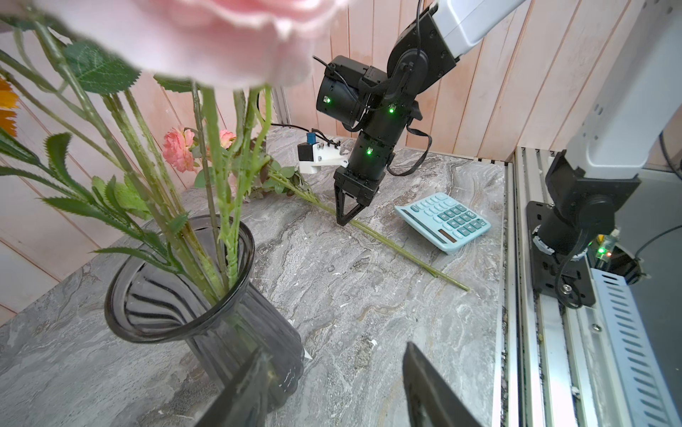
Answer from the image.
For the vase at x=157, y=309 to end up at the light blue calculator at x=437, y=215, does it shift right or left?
Right
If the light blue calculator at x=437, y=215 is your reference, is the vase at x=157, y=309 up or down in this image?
Down
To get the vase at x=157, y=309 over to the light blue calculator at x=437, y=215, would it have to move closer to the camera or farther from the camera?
Farther
